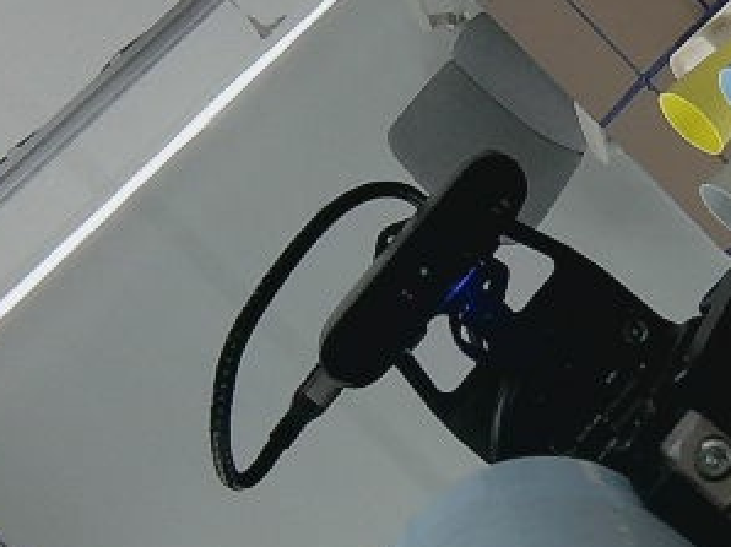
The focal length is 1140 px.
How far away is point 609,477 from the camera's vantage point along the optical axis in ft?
0.714

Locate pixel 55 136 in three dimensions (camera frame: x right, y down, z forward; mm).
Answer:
(-382, -170, 1493)

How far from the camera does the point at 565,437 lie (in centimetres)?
31.8

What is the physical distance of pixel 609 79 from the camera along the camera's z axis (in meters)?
1.348

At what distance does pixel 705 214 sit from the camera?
1.454 metres

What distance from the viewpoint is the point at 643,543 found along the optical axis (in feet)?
0.608

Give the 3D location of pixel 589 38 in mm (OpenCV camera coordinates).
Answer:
(258, -272, 1304)

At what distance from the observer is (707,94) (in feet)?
3.303

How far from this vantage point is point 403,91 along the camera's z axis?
2.674m

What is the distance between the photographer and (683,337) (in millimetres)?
286

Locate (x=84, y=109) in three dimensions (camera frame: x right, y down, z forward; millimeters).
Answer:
(-347, -205, 1497)

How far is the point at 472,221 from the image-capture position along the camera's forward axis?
347mm
